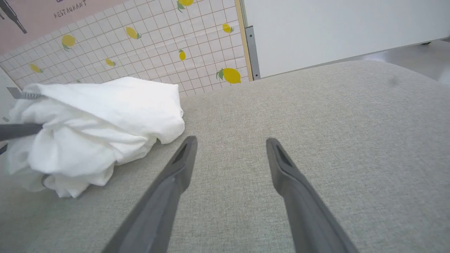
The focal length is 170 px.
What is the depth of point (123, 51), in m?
0.806
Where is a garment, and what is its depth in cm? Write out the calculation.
Position in the image: (88, 130)
Edge pixels: (91, 83), (98, 185)
Span in the image = √((98 - 91)² + (185 - 83)²) = 102 px
Real span ≈ 13.1 cm
Distance = focal length · real span / span in the image = 170 · 13.1 / 102 = 21.8 cm
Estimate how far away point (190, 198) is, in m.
0.171
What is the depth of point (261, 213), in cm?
14.3
